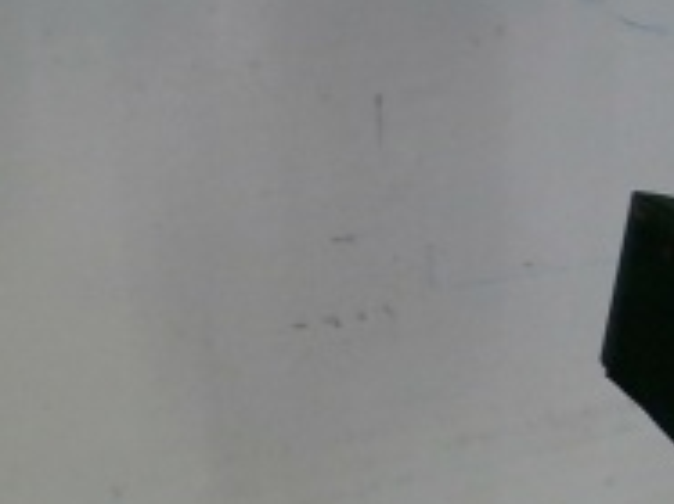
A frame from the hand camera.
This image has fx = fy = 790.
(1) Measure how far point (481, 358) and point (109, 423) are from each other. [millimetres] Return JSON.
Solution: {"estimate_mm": 126}
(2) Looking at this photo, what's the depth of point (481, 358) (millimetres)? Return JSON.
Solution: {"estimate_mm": 282}
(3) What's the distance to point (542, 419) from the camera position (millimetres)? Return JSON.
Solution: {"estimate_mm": 295}
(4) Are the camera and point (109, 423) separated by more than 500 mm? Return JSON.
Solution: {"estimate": false}
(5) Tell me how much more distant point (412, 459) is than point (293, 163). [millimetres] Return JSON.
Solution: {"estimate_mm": 41}
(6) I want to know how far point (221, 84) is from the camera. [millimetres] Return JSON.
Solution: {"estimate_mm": 232}
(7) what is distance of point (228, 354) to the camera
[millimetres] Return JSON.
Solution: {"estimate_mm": 259}
